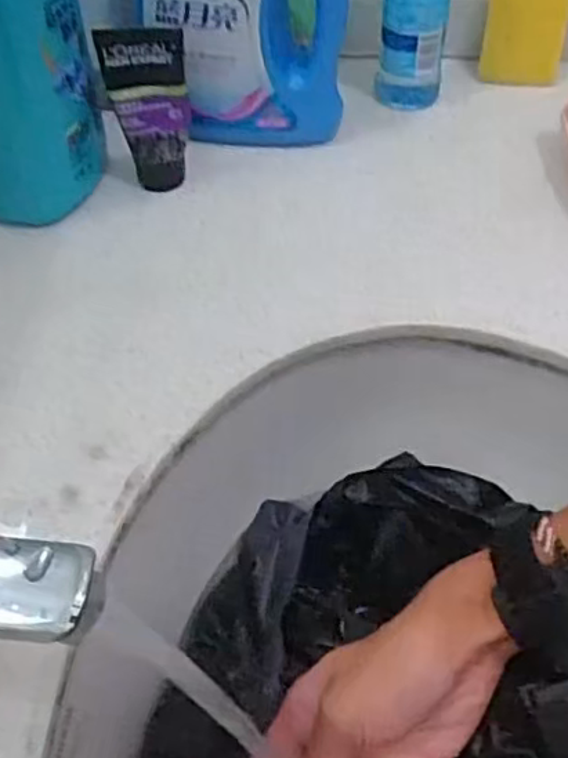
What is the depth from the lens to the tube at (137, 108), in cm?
51.8
